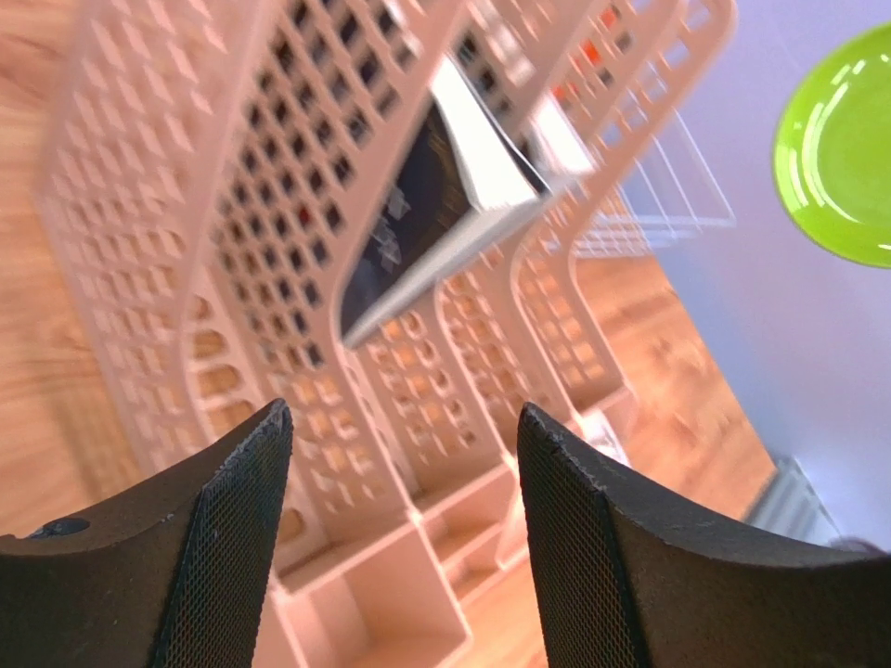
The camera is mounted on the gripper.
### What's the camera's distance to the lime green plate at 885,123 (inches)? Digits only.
14.9

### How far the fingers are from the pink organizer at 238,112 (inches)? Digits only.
4.3

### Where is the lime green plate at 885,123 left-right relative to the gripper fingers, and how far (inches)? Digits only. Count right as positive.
+12.0

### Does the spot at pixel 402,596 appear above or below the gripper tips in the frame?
below

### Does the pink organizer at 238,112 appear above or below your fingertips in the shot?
above

